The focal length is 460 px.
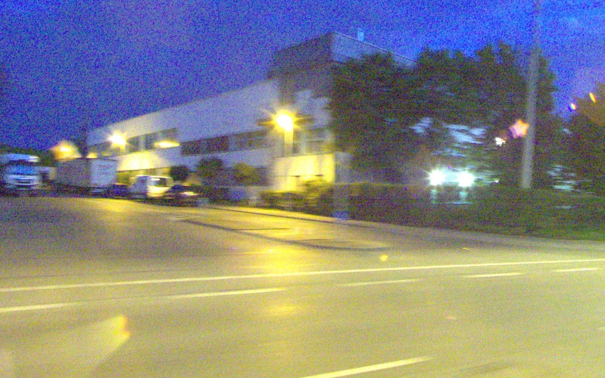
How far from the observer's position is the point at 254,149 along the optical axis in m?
41.1

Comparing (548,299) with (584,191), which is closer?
(548,299)

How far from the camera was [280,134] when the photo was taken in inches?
1499

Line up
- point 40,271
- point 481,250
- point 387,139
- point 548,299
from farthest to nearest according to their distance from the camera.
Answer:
point 387,139 > point 481,250 > point 40,271 > point 548,299

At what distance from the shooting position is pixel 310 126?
3505cm

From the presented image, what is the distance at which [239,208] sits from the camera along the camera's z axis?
3434cm

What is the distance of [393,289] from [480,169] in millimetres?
23659

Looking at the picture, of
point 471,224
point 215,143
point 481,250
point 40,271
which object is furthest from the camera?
point 215,143

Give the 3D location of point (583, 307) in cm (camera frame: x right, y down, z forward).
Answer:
(438, 178, 663)

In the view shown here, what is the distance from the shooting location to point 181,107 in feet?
171

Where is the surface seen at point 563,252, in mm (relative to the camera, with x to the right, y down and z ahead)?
(9199, 2152, 15154)

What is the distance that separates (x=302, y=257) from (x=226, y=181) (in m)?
33.5

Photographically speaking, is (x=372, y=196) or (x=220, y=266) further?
(x=372, y=196)

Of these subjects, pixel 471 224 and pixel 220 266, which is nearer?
pixel 220 266

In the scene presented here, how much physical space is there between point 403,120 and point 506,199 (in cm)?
839

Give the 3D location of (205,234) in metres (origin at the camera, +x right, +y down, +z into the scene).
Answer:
(-3.35, 1.57, 16.68)

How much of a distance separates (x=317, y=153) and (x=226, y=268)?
25.0m

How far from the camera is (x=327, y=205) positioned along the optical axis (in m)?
29.3

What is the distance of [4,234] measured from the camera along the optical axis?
14.7m

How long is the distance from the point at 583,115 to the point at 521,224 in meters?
8.99

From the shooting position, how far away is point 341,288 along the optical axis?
7978mm

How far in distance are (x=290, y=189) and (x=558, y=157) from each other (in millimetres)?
18378

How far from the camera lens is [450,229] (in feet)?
71.8
